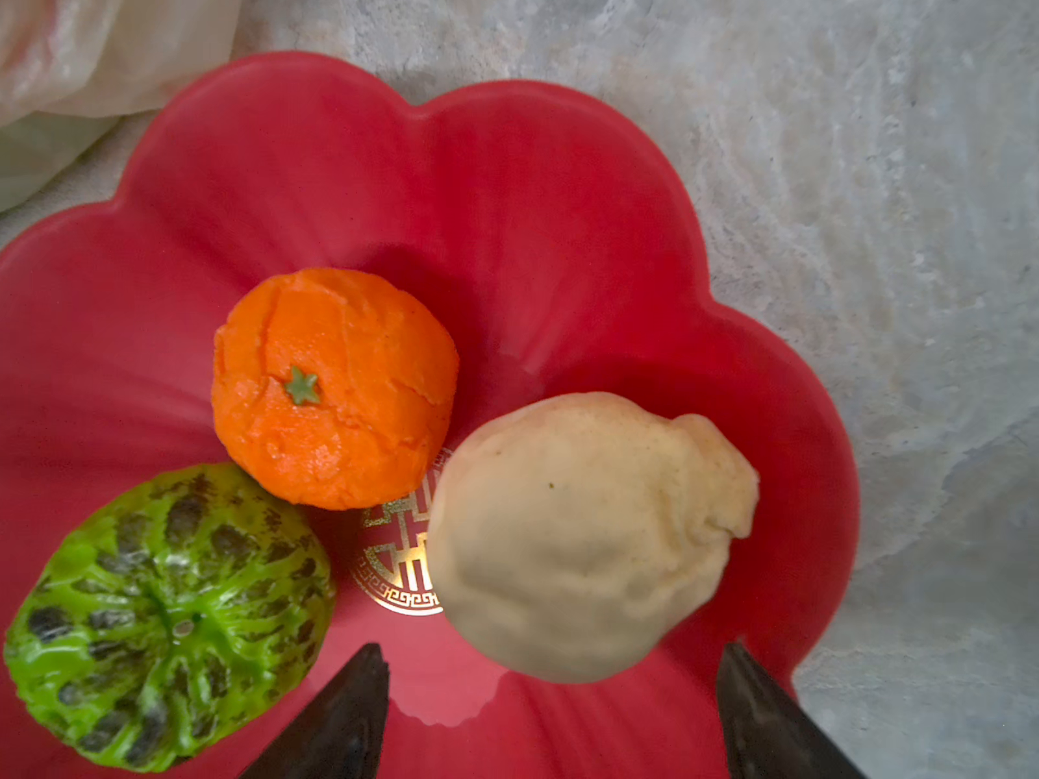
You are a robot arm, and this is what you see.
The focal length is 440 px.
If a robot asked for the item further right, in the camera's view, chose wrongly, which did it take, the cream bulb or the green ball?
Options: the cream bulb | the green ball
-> the green ball
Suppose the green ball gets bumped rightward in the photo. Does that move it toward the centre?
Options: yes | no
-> yes
